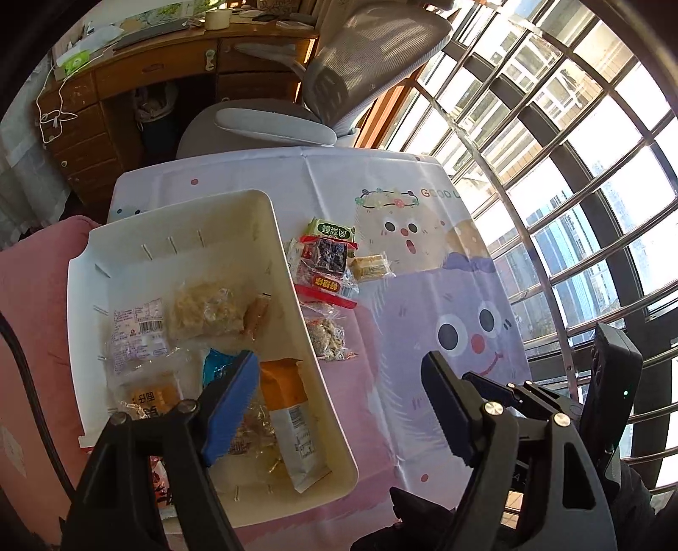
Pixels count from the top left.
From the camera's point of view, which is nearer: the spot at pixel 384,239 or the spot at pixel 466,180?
The spot at pixel 384,239
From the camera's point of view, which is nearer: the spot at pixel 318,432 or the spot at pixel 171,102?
The spot at pixel 318,432
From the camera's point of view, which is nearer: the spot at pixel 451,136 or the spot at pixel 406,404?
The spot at pixel 406,404
